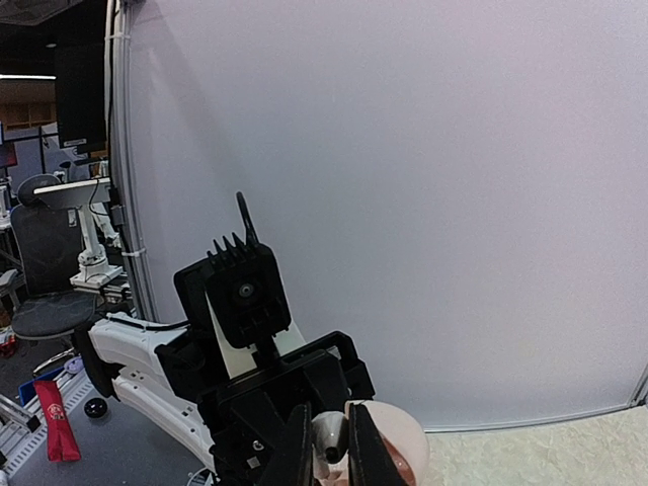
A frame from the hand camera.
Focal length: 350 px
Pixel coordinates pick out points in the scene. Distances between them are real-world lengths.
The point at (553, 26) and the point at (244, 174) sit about 49 centimeters from each other.
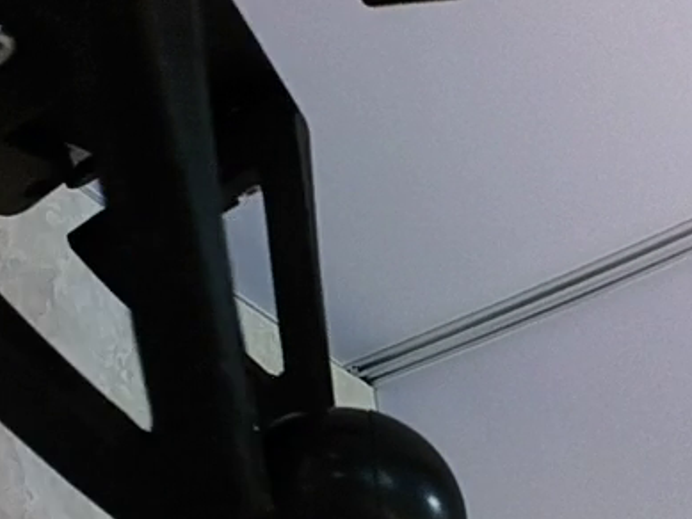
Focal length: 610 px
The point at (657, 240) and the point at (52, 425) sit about 75 centimeters from each other.
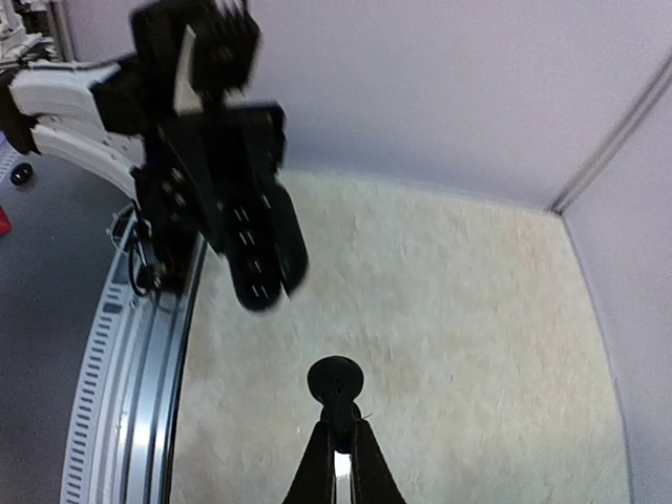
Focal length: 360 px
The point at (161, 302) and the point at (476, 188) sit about 63 centimeters from each other.
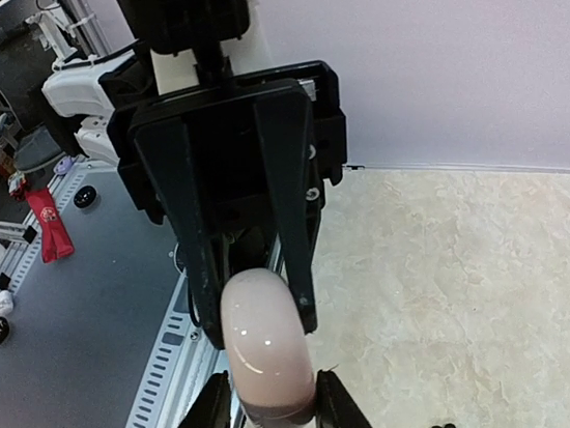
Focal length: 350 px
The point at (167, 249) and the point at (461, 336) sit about 40 centimeters from each other.
